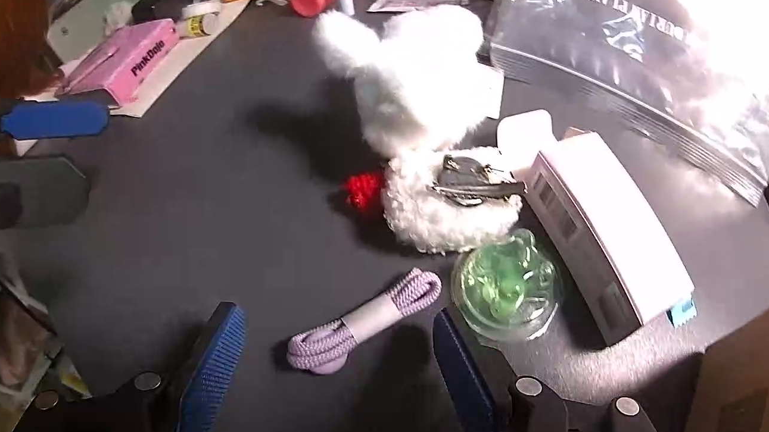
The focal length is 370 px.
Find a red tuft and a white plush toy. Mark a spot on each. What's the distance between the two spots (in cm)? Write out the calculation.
Red tuft: pixel (363, 190), depth ≈ 15.9 cm
White plush toy: pixel (422, 87), depth ≈ 13.0 cm
Difference in the image plane ≈ 4.2 cm
Depth difference = 15.9 − 13.0 = 2.9 cm
Straight-line distance = √(difference in the image plane² + depth difference²) = √(4.2² + 2.9²) = 5.1 cm
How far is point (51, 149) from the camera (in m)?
0.28
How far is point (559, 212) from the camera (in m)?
0.13
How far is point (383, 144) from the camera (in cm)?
14.6
